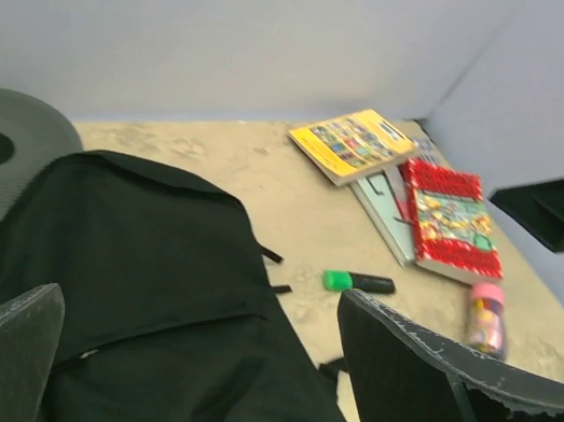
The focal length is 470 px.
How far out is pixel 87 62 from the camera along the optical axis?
1.876 ft

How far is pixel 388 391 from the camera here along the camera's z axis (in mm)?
107

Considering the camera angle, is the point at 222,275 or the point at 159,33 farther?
the point at 159,33

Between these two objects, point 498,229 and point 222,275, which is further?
point 498,229

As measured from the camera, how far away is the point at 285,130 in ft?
2.623

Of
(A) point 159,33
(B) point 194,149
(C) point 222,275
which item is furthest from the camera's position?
(B) point 194,149

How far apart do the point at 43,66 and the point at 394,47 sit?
1.839 feet

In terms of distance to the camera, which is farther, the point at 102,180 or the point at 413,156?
the point at 413,156

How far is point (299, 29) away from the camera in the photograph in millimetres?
694

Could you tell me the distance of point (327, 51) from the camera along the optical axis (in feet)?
2.473

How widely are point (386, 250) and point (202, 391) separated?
40.2 centimetres

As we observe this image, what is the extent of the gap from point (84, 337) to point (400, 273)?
1.488ft

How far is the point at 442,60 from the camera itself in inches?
35.73

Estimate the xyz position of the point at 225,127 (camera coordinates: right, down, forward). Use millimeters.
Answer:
(-92, -133, 742)

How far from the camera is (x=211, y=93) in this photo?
2.329ft

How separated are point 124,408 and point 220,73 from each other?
0.488 metres

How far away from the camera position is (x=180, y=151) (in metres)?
0.669

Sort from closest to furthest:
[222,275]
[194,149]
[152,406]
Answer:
[152,406], [222,275], [194,149]

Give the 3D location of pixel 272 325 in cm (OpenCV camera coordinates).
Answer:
(-1.2, 12.1, 49.2)

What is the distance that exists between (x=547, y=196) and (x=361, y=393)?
35.5 centimetres

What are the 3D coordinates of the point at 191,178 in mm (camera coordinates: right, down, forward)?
(-110, -40, 553)

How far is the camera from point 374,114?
87.9 centimetres

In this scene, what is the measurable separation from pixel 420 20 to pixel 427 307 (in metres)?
0.461
